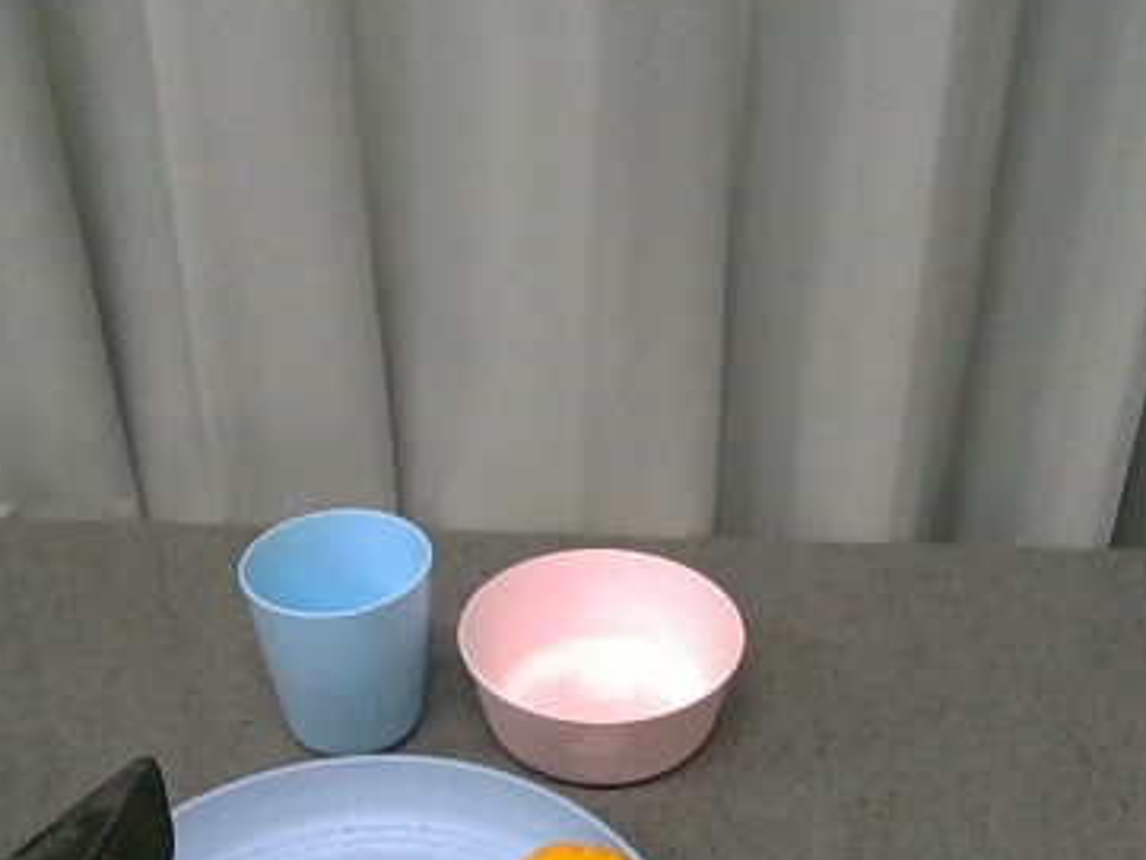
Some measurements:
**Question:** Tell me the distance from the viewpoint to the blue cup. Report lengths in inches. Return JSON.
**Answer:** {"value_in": 21.7}

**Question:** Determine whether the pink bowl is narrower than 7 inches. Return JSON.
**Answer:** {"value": true}

